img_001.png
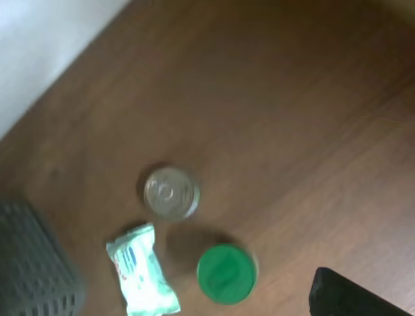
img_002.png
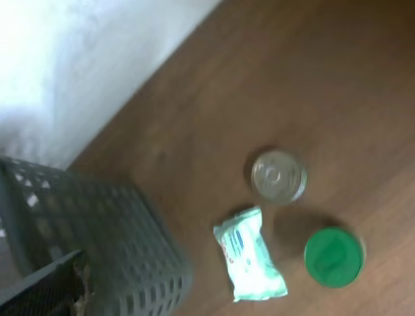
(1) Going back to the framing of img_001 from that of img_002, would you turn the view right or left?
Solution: right
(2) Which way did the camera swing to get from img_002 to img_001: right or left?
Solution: right
